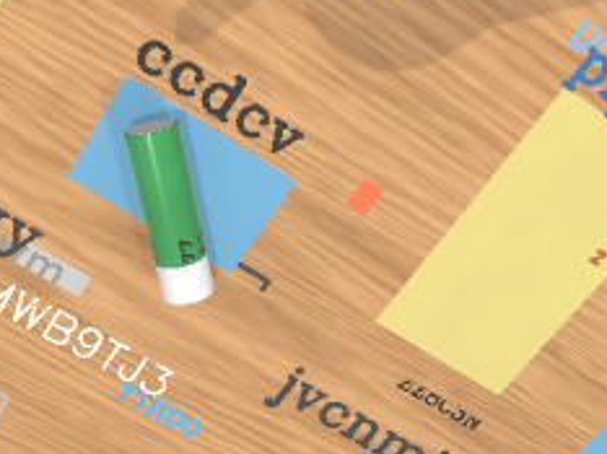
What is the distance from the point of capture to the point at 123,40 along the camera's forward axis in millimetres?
311

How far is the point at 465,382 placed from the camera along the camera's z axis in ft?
1.25

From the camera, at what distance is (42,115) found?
1.035ft

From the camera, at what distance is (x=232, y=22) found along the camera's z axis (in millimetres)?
315

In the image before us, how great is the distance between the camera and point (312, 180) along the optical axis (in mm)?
340

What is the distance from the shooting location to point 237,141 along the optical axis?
330mm
